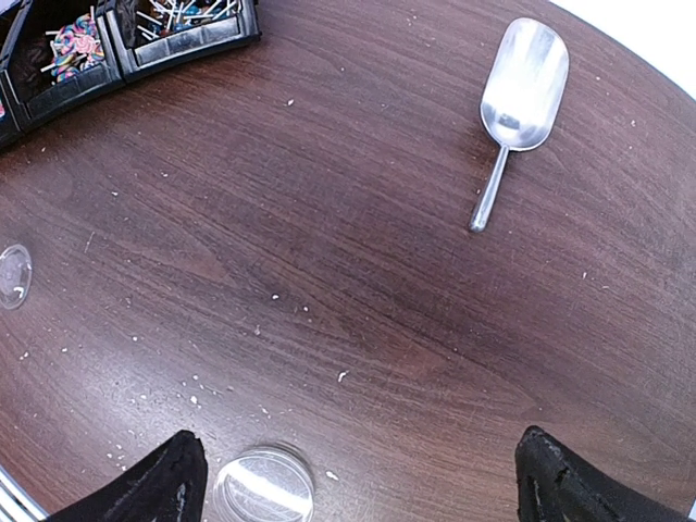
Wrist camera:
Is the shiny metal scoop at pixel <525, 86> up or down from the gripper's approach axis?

Go up.

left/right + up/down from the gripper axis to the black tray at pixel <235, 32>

The gripper should go 9.7 centimetres left and 15.4 centimetres up.

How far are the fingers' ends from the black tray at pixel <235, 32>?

29.7 centimetres, roughly.

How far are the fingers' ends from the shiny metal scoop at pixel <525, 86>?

25.3 centimetres, roughly.

